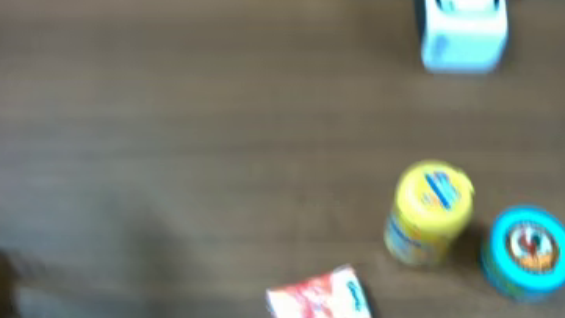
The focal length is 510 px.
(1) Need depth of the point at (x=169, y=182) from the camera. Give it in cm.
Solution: Approx. 48.4 centimetres.
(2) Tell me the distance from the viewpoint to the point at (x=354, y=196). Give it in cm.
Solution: Approx. 47.2 centimetres.
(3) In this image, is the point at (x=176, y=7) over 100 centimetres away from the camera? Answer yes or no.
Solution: No.
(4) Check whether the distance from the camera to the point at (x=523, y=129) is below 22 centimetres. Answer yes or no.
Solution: No.
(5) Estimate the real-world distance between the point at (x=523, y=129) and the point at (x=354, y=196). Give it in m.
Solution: Approx. 0.204 metres.
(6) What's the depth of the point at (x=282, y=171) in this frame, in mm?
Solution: Approx. 489 millimetres.
